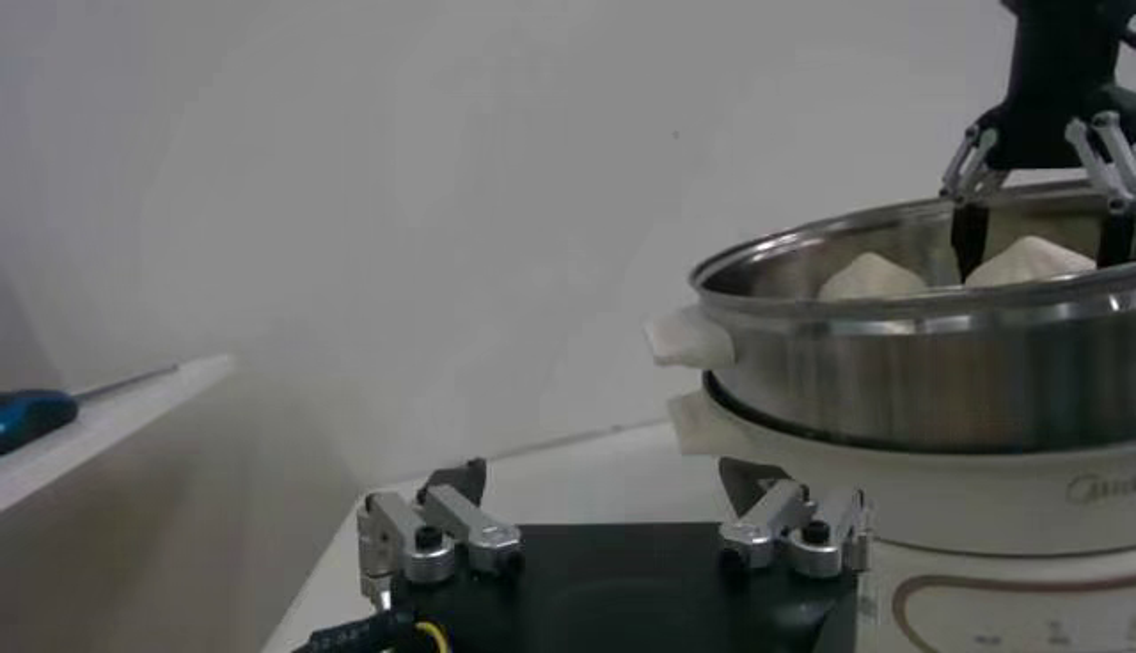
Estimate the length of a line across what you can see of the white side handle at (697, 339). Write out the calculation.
Real span ≈ 4.3 cm
Opposite edges: (654, 354), (725, 330)
Span in the image = √((725 - 654)² + (354 - 330)²) = 75 px
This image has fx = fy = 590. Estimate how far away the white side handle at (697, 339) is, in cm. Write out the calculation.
Distance = focal length × real span / span in the image = 590 × 4.3 / 75 = 33.8 cm
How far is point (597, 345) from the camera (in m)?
0.701
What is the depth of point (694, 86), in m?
0.632
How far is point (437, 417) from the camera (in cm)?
71.9
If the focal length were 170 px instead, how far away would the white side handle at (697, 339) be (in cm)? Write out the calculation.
Distance = focal length × real span / span in the image = 170 × 4.3 / 75 = 9.7 cm
